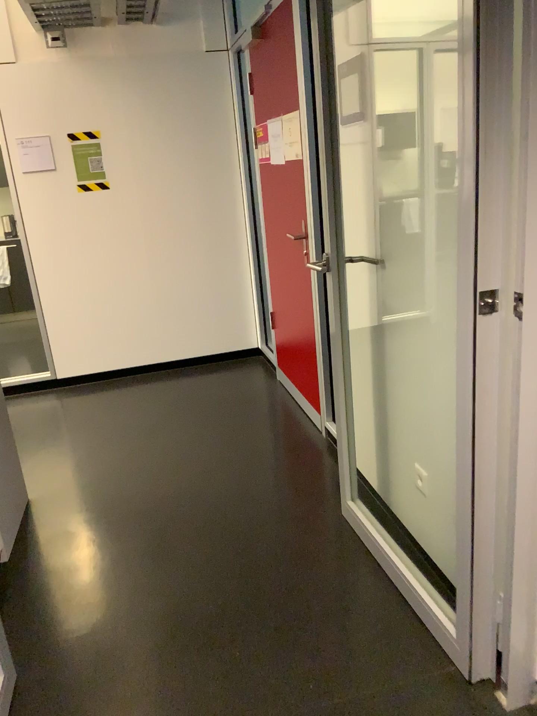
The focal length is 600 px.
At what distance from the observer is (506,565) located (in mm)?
1491

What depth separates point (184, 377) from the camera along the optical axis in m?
4.27

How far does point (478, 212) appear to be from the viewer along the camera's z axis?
126 centimetres

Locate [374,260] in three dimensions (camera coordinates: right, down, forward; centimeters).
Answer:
(39, -33, 215)

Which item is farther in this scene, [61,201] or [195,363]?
[195,363]

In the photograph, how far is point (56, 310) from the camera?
4.17 m

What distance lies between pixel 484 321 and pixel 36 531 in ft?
6.71

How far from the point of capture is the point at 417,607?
1.84 meters

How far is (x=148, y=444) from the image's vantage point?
10.7 ft

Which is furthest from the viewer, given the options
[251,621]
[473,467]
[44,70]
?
[44,70]

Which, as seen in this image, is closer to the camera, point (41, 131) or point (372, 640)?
point (372, 640)

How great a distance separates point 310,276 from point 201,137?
179 centimetres

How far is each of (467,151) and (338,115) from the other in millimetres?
997

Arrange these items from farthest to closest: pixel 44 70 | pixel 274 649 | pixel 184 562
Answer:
pixel 44 70 > pixel 184 562 > pixel 274 649

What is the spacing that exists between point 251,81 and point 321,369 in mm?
1676

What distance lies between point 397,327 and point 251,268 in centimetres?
245

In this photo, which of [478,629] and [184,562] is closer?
[478,629]

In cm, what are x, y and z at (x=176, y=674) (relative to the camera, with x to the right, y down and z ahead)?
(-27, 94, 173)

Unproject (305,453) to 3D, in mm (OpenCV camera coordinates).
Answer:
(188, 516, 2982)

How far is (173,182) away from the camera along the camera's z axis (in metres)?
4.13

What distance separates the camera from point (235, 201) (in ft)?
14.1

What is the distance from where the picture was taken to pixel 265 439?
318cm

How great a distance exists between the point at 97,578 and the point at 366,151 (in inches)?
70.8
